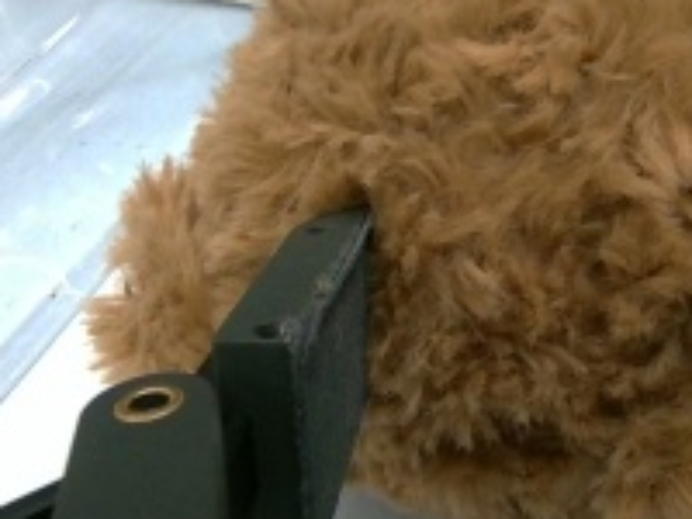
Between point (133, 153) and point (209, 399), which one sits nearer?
point (209, 399)

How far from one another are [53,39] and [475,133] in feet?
0.916

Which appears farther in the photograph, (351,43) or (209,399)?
(351,43)

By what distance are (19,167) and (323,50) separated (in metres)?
0.206

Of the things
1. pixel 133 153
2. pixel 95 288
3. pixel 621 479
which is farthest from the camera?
pixel 133 153

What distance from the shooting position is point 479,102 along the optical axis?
0.089 meters

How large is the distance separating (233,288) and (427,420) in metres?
0.031

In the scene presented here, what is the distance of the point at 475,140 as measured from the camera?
0.293 ft

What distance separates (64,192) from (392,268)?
197mm

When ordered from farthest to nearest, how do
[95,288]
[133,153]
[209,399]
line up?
[133,153] → [95,288] → [209,399]

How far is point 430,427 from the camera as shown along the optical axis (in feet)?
0.317

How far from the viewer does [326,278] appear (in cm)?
8.0

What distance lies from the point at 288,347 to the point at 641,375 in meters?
0.045

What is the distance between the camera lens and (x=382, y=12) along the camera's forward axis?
0.096 metres

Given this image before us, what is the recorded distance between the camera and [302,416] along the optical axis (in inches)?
2.82

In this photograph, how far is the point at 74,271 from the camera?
23.9 cm

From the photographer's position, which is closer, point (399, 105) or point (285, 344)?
point (285, 344)

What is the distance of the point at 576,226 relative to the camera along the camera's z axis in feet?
0.278

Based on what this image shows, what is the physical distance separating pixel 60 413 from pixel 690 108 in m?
0.177

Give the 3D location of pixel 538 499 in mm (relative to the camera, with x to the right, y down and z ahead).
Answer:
(25, 31, 96)

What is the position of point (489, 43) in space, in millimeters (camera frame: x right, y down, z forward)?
(18, -27, 90)

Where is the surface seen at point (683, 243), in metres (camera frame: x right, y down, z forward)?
(0.038, -0.002, 0.081)

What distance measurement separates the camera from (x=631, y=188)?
81 mm
